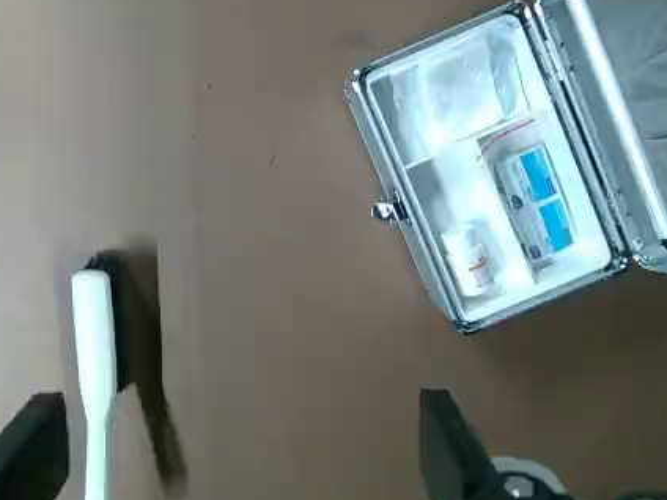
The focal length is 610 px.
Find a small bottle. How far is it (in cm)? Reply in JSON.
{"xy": [471, 263], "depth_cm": 52.9}
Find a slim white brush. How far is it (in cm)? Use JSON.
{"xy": [88, 283], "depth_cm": 59.5}
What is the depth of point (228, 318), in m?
0.649
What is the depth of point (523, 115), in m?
0.533
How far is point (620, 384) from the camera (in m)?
0.643
